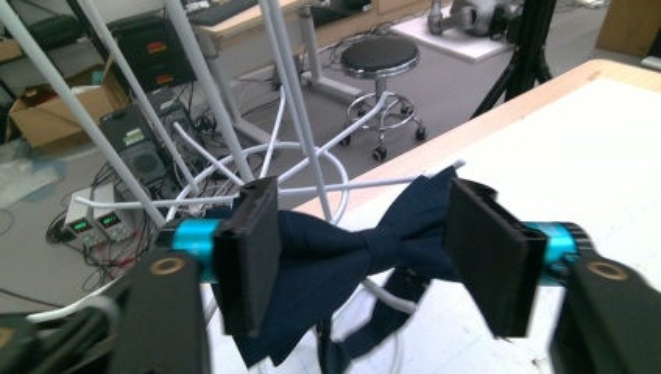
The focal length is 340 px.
* **the spot at pixel <27, 17> vs the spot at pixel <538, 354> nearer camera:** The spot at pixel <538, 354>.
* **estimated 3D distance, the spot at pixel <108, 136> to the spot at pixel <50, 186>:** 0.81 metres.
* **measured depth of the spot at pixel <89, 150>:** 2.02 metres.
* **the spot at pixel <141, 169> vs the spot at pixel <50, 186> nearer:** The spot at pixel <141, 169>.
* **farther of the spot at pixel <111, 94> and the spot at pixel <108, 136>:** The spot at pixel <111, 94>.
* **true distance the spot at pixel <111, 94> to the spot at pixel <141, 169>:** 1.04 metres.
* **the spot at pixel <89, 150> distance from the spot at pixel <538, 354>:** 2.40 metres.
